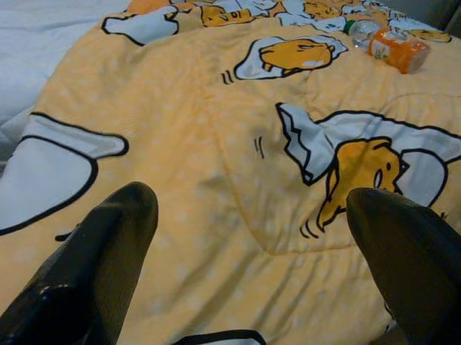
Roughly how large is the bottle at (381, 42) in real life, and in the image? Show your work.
Actual span ≈ 17.9 cm
Opposite edges: (345, 24), (423, 63)
Span in pixels = √((423 − 345)² + (63 − 24)²) = 87 px
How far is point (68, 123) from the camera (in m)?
0.32
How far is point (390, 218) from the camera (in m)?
0.08
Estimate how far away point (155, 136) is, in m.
0.33
